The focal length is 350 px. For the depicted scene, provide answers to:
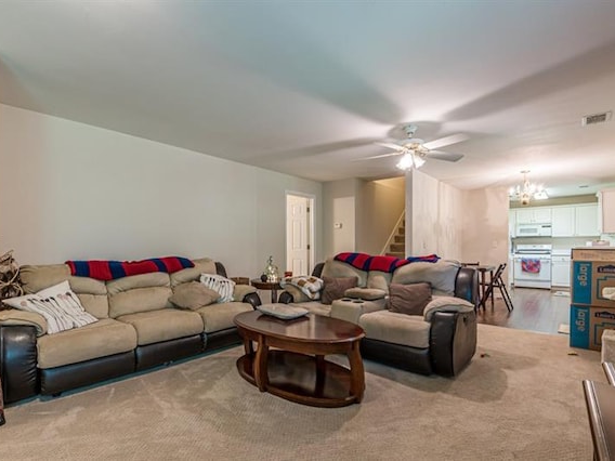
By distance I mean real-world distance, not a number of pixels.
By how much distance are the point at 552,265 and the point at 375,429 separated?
851cm

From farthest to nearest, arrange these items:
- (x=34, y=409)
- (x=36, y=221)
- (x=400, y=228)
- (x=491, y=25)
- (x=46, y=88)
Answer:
(x=400, y=228) > (x=36, y=221) > (x=46, y=88) > (x=34, y=409) > (x=491, y=25)

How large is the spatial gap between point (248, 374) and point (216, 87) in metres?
2.41

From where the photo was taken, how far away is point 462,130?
12.9 feet

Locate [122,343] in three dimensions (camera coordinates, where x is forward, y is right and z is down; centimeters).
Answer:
(289, -156, 95)

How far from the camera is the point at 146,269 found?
3871 mm

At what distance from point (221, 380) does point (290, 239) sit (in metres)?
4.38

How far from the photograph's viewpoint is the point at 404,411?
8.02 ft

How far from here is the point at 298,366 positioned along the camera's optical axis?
10.2 ft

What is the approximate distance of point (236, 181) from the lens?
5575 millimetres

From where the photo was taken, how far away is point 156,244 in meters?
4.45

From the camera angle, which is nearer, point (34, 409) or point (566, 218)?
point (34, 409)

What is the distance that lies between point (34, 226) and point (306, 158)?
3.46m

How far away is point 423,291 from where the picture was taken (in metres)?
3.62

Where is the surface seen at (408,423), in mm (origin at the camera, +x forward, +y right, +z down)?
(2287, 655, 1256)

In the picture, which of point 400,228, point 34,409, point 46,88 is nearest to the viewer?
point 34,409

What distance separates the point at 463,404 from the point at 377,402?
2.05 ft

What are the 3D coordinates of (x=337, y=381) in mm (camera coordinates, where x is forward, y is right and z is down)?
(2789, 234, 1204)

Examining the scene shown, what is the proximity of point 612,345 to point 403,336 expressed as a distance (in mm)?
1925

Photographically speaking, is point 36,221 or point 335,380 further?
point 36,221

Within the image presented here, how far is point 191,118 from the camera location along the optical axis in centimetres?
357

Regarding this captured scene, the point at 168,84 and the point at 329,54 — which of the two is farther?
the point at 168,84

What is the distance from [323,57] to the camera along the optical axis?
241cm
